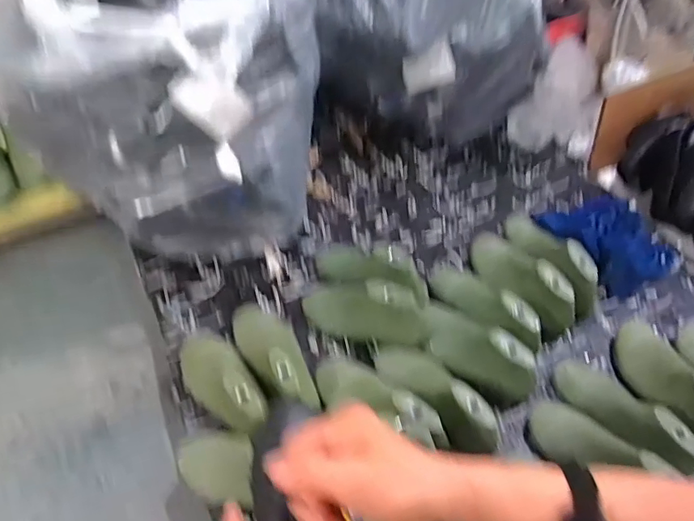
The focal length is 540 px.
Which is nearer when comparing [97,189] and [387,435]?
[387,435]

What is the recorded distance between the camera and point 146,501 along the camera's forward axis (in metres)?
0.70

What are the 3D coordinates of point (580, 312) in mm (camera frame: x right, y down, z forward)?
(342, 75, 746)

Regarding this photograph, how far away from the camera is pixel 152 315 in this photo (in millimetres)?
860

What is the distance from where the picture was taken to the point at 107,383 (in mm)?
830

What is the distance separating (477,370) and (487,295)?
0.369 ft

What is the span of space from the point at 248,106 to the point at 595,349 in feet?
1.91

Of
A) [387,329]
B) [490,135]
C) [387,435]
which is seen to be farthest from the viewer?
[490,135]

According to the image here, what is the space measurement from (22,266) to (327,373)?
2.011 ft

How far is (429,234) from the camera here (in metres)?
0.91

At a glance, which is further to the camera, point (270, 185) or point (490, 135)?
point (490, 135)

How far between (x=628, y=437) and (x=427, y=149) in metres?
0.64

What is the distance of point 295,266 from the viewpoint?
888 mm

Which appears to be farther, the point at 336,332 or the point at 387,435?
the point at 336,332

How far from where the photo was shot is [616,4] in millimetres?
893

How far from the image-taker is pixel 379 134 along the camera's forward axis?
106.8 cm

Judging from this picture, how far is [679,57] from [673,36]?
0.04 metres

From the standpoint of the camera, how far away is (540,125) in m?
1.02

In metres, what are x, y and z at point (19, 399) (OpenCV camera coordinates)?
(-0.454, 0.202, 0.821)

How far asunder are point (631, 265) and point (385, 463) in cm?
66.3

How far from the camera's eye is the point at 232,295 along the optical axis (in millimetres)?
865

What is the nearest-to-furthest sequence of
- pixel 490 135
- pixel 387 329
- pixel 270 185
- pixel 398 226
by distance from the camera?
1. pixel 387 329
2. pixel 270 185
3. pixel 398 226
4. pixel 490 135

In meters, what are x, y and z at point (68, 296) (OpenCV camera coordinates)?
(-0.444, 0.065, 0.955)
